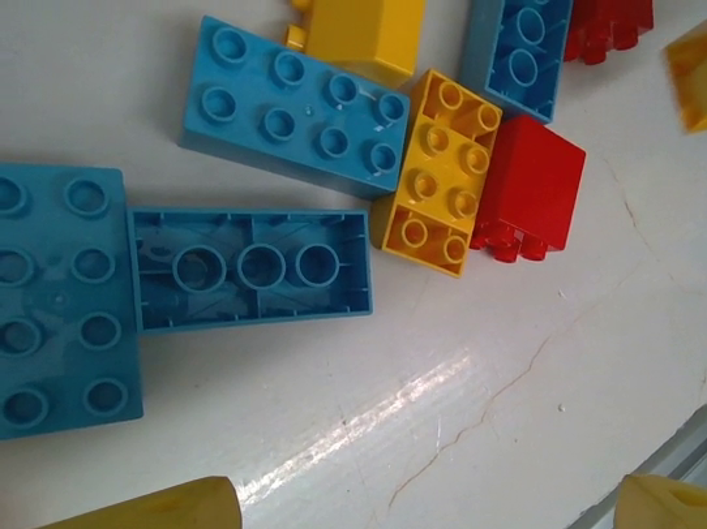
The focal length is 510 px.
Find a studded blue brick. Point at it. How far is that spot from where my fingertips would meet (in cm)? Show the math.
Where the fingertips would meet: at (426, 502), depth ≈ 9.4 cm
Studded blue brick: at (511, 64), depth ≈ 18.7 cm
Forward = object depth - fingertip depth = 18.7 - 9.4 = 9.3 cm
Right of the fingertips ≈ 3.3 cm
Down from the fingertips ≈ -12.6 cm
Straight-line distance = sqrt(forward^2 + right^2 + down^2) = sqrt(9.3^2 + 3.3^2 + (-12.6)^2) = 16.0 cm
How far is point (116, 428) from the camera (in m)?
0.144
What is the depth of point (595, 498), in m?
0.240
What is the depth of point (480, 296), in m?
0.204
